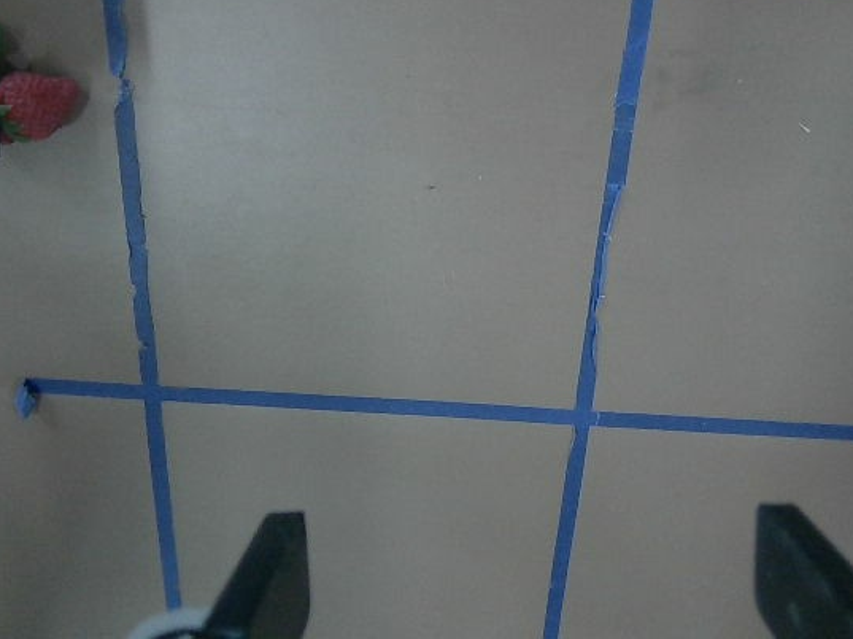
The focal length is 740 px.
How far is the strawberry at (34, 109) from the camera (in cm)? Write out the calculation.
Physical size ≈ 3.0 cm
Opposite edges: (34, 73), (34, 139)
Size in pixels = 139 − 73 = 66 px
Distance = focal length × physical size / size in pixels = 740 × 3.0 / 66 = 33.6 cm
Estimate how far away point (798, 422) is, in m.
0.418
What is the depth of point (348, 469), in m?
0.433
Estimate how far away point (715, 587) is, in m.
0.462
